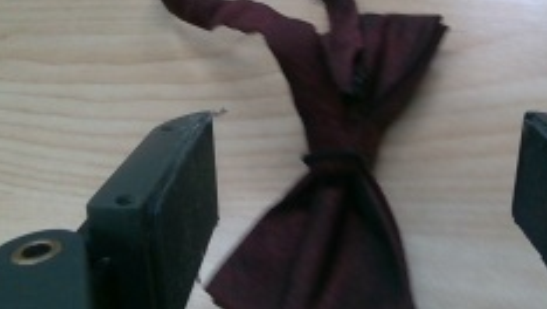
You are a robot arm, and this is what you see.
[request] What's the as-the-crow-flies distance from point <87, 289> to point <410, 83>? I need it in meters. Just the number.
[reply] 0.137
[request] Please report the distance between the lens and point <106, 57>. I need it in meters. Just the number.
[reply] 0.239
[request] What's the depth of point <410, 83> in this frame? I need it in meters. Just the number.
[reply] 0.174
[request] I wonder if point <545, 275> is further away from the camera than point <101, 132>. Reply YES or NO.
[reply] NO
[request] Could you check if point <471, 169> is closer to the camera than 0.11 meters? Reply YES or NO.
[reply] NO
[request] Between point <545, 275> and point <106, 57>, how far is it? I need it in meters. Just the number.
[reply] 0.200
[request] camera to point <87, 289> longer than camera to point <197, 134>? Reply YES or NO.
[reply] NO
